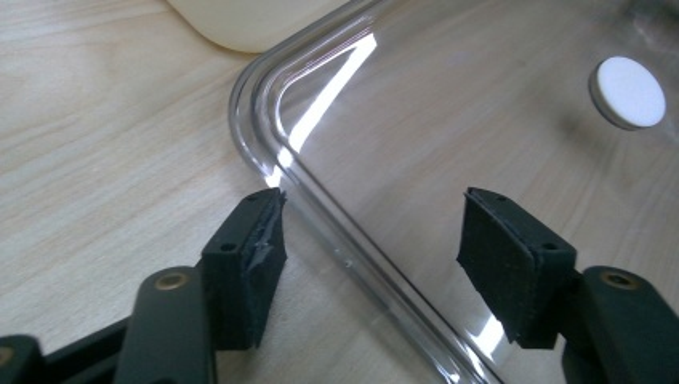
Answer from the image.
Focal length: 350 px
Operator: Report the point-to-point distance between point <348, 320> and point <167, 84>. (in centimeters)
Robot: About 10.5 cm, straight-line.
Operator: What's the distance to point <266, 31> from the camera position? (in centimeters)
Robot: It's roughly 13.4 cm from the lens.
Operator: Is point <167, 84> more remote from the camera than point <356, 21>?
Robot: No.
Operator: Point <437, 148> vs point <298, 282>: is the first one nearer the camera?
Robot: No.
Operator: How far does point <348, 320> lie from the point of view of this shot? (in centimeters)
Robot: It's about 10.6 cm away.
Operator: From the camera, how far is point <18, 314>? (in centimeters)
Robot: The camera is 8.6 cm from point <18, 314>.
